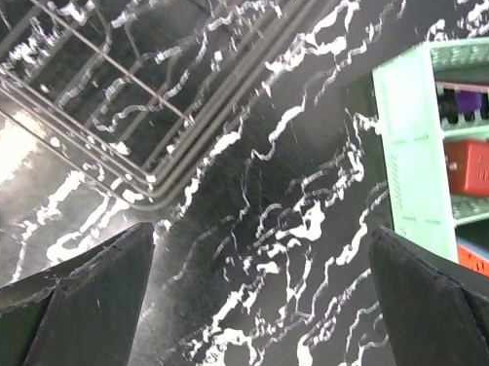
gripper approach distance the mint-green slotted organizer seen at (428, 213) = 13.4 centimeters
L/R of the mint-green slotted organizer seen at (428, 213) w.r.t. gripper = right
